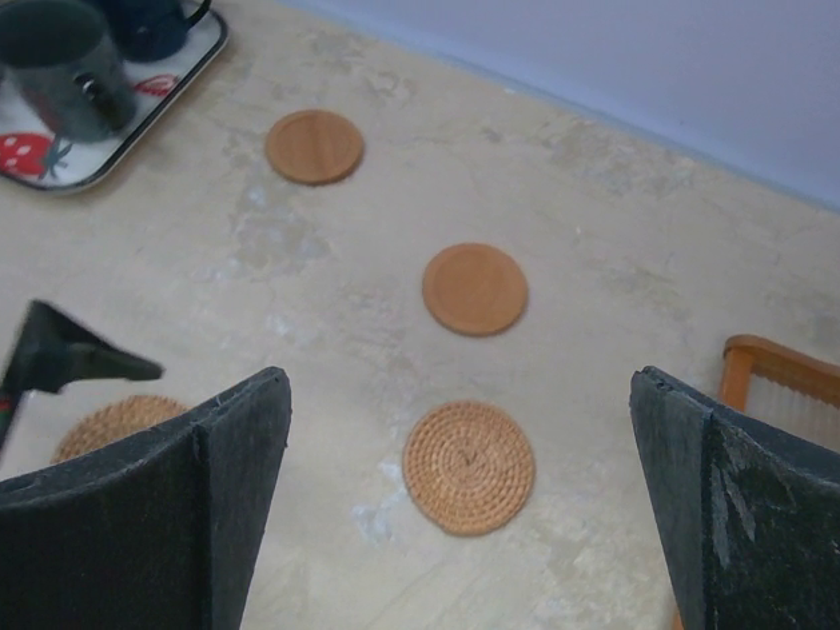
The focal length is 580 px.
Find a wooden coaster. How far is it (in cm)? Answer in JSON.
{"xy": [315, 143], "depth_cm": 55.1}
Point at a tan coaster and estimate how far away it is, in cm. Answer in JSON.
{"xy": [469, 455], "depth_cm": 43.9}
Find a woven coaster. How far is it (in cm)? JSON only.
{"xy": [131, 415], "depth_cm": 42.6}
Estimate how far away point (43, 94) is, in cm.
46.6
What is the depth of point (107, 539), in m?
0.073
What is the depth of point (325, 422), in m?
0.442
